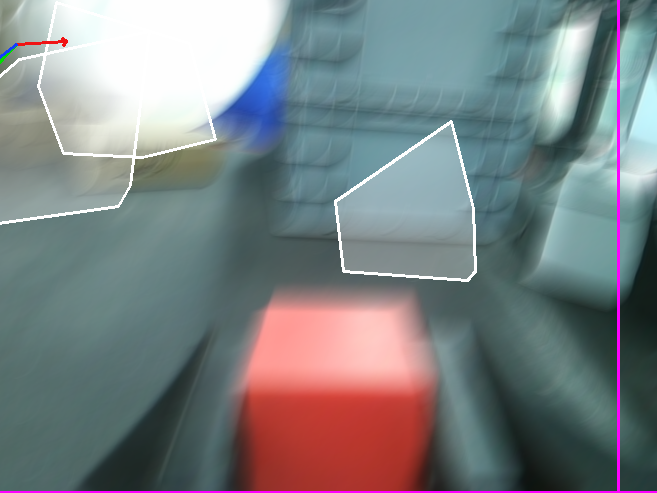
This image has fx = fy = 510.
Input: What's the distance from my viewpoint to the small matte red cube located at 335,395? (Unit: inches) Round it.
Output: 3 in.
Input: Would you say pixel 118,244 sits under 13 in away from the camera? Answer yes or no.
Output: No.
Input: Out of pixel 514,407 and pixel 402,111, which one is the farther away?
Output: Pixel 402,111.
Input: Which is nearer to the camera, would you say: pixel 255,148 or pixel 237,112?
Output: Pixel 255,148.
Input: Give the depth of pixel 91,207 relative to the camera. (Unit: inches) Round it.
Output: 33 in.
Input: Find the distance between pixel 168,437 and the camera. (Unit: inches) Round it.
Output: 3 in.
